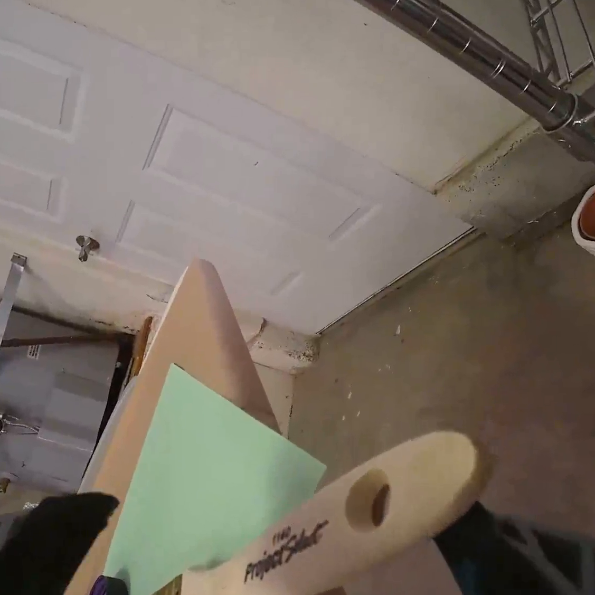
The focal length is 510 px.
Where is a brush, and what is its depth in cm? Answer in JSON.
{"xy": [295, 557], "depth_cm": 10.8}
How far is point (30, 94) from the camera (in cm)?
103.6
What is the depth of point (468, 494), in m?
0.08
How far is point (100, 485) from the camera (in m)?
0.44
